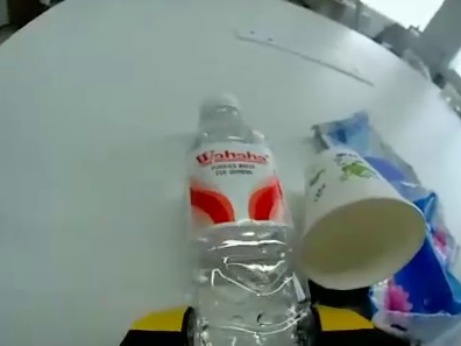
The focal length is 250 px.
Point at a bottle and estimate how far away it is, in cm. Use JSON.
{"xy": [250, 301], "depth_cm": 9.9}
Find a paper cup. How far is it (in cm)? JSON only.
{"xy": [362, 232], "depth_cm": 11.1}
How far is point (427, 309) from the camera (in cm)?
12.4
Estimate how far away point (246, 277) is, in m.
0.102
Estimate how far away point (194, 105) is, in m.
0.217
